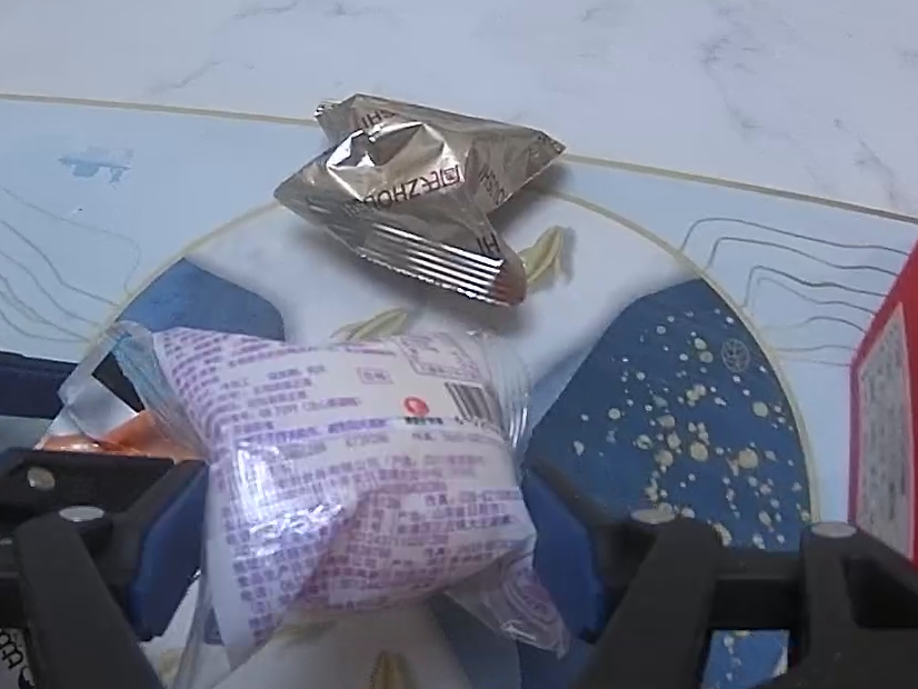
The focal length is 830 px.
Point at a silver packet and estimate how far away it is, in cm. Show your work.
Pixel: (405, 181)
Opposite edges: (393, 269), (435, 109)
Span in the image = sqrt((435 - 393)^2 + (269 - 109)^2) = 165 px
Actual span ≈ 5.7 cm
Depth = focal length * actual span / span in the image = 830 * 5.7 / 165 = 28.7 cm
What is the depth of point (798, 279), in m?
0.283
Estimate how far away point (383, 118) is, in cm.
27.9
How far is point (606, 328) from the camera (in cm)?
27.5
